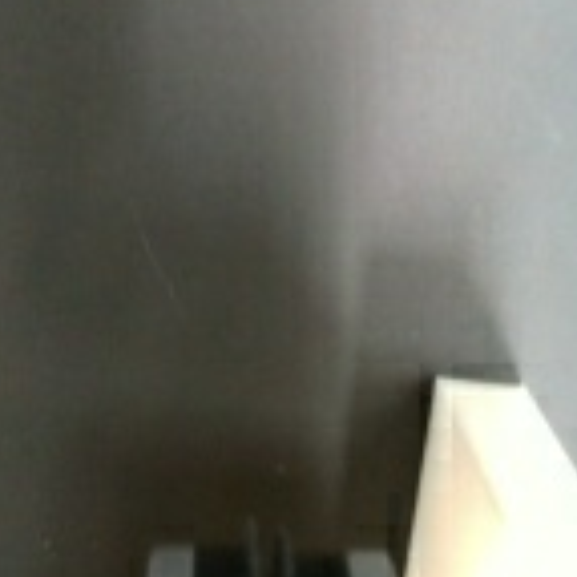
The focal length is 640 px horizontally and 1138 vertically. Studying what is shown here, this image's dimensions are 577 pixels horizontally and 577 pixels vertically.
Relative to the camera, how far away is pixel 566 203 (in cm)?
13.5

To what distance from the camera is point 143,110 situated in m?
0.111

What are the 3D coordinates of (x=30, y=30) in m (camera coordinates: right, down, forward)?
(-0.044, -0.025, 0.104)

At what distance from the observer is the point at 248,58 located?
0.113 m

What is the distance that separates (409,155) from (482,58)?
0.054ft

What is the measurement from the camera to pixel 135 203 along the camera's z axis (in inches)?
4.53

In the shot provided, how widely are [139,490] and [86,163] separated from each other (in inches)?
1.60

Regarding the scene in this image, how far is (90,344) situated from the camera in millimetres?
120

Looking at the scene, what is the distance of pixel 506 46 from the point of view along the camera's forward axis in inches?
4.87

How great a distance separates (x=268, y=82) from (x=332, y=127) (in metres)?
0.013

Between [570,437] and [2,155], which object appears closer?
[2,155]

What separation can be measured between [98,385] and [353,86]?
5.8 cm

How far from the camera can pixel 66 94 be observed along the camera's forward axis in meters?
0.108

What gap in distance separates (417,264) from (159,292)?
52 millimetres

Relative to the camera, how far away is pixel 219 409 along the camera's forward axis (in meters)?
0.129

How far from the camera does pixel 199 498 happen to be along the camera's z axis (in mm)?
133

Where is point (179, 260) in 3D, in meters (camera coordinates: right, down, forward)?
(-0.021, -0.003, 0.120)

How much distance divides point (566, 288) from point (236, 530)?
7.5 centimetres

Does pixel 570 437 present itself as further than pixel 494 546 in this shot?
Yes

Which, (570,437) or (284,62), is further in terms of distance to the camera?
(570,437)

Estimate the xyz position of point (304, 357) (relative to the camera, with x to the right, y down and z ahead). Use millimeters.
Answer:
(3, 8, 130)
